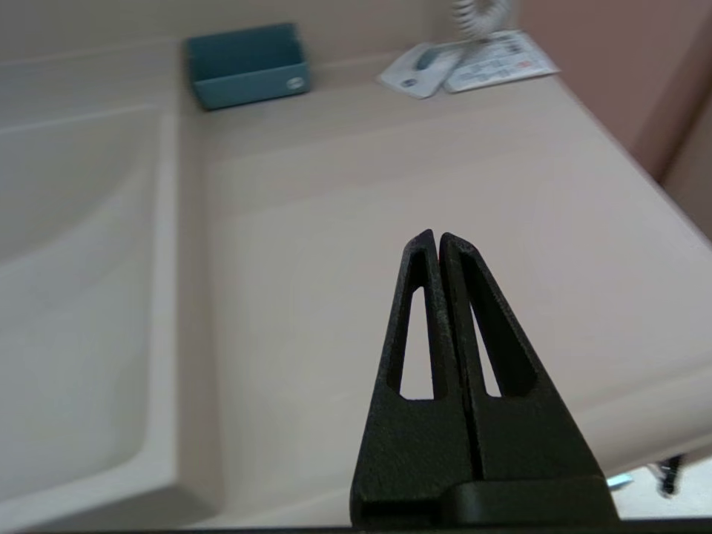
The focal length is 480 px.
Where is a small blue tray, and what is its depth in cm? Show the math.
Pixel: (248, 65)
Edges: (241, 30), (253, 102)
Span in the image = sqrt((253 - 241)^2 + (102 - 30)^2) = 73 px
Real span ≈ 7.5 cm
Distance = focal length * real span / span in the image = 480 * 7.5 / 73 = 49.3 cm
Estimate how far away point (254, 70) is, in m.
0.509
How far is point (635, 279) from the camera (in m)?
0.352
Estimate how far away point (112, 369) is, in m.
0.353
